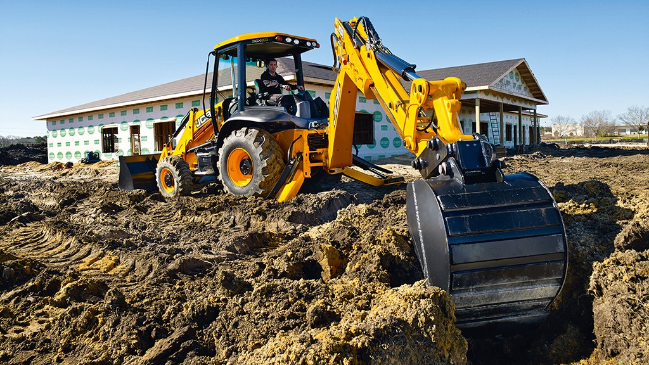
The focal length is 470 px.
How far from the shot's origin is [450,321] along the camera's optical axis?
8.85 feet

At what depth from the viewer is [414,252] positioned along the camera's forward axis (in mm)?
3875

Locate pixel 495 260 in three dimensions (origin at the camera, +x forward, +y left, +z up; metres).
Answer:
(2.84, -1.04, -0.47)

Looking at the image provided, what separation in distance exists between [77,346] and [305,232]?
3047 millimetres

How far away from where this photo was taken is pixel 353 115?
21.7 ft

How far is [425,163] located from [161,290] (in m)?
2.40

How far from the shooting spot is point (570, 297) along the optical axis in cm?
344

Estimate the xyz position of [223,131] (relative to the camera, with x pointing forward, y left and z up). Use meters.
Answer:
(7.92, 1.71, 0.86)

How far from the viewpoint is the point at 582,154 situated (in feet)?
61.7

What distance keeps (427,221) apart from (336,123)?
368cm

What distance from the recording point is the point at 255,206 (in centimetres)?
660

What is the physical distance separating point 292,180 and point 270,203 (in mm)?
553

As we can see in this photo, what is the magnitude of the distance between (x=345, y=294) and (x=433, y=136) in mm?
1528

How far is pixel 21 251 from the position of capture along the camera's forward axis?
5566 millimetres

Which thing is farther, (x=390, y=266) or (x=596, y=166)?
(x=596, y=166)

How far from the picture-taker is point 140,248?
5.16m

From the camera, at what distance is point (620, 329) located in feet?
9.23

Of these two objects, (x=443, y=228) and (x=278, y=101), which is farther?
(x=278, y=101)

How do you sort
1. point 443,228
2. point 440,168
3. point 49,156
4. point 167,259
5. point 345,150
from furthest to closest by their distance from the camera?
point 49,156 > point 345,150 > point 167,259 > point 440,168 > point 443,228

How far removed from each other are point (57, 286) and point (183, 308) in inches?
54.3

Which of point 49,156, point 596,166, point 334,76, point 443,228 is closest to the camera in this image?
point 443,228

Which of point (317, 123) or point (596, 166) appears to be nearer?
point (317, 123)

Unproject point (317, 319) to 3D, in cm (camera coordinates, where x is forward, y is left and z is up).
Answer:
(296, 5, -87)
